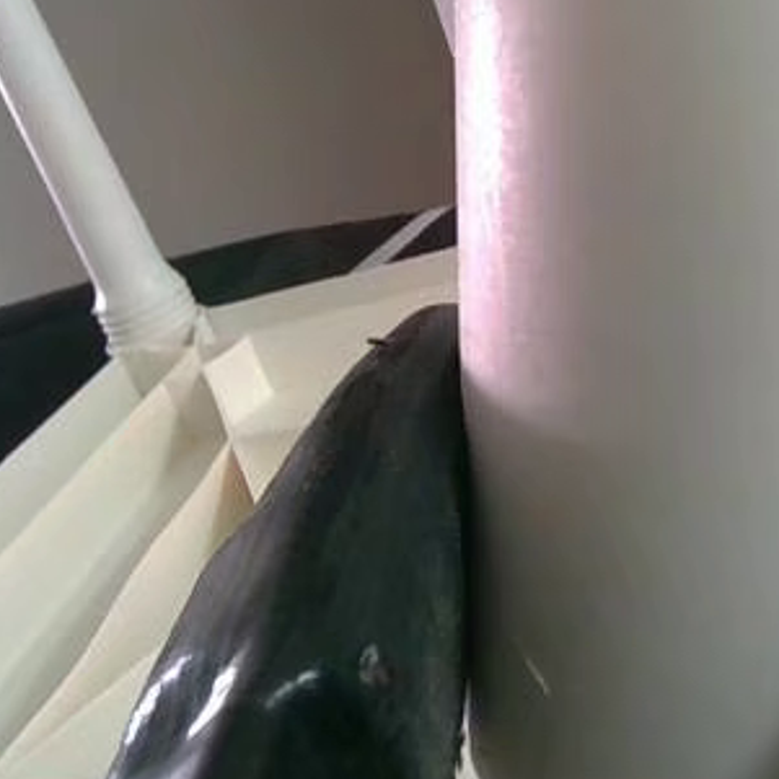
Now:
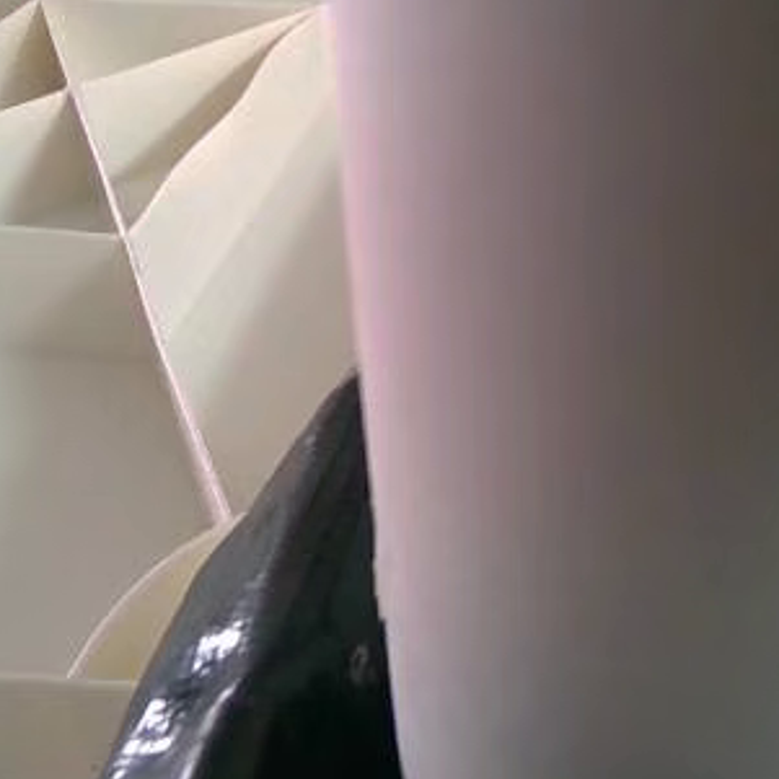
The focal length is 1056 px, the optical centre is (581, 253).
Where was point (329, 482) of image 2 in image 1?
on the gripper
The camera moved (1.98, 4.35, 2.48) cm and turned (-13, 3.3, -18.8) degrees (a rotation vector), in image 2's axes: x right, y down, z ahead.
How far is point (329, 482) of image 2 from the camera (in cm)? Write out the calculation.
In image 1: it moves with the camera, so can't triangulate
Depth by eye ≈ 6.8 cm
